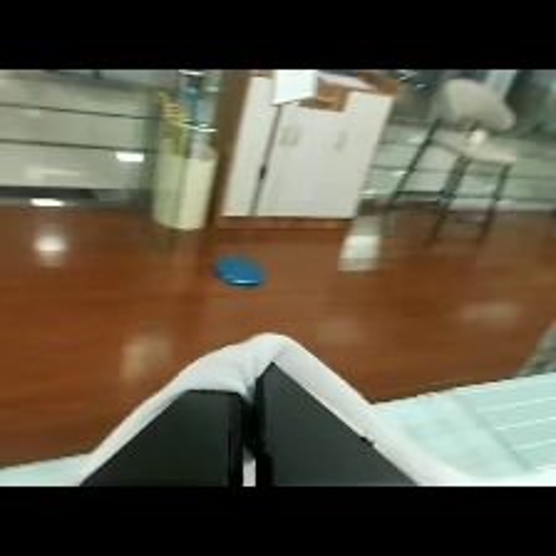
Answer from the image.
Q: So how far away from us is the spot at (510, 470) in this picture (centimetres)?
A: 103.4 centimeters
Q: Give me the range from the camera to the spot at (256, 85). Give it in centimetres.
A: 258.8 centimeters
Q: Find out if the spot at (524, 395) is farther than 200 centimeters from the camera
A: no
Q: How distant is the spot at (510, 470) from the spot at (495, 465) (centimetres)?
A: 2.6 centimeters
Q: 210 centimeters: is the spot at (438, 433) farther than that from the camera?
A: no
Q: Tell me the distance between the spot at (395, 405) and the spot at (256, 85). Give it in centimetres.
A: 185.8 centimeters
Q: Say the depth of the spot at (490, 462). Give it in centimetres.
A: 103.8 centimeters
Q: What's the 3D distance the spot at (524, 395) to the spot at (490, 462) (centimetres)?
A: 25.5 centimeters
